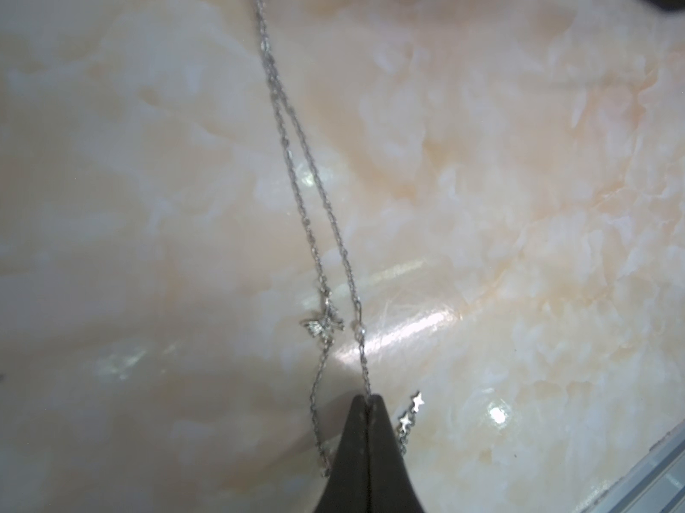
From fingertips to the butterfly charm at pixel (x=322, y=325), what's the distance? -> 0.031 m.
